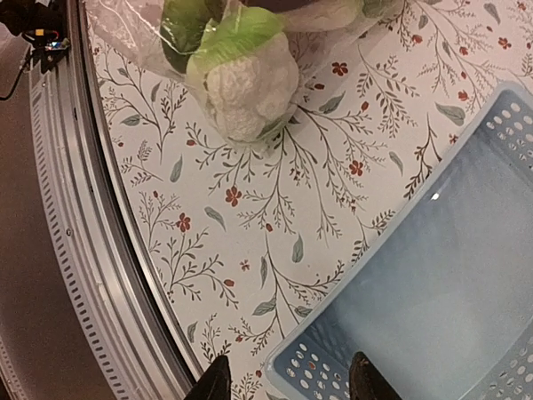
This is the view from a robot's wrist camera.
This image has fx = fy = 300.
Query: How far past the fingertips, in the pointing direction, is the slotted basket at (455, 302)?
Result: Approximately 12.8 centimetres.
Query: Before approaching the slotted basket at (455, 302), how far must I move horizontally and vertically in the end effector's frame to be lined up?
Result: Shift 16.2 centimetres to the right and 9.7 centimetres down.
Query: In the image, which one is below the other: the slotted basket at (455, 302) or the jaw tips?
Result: In the image, the jaw tips are below the slotted basket at (455, 302).
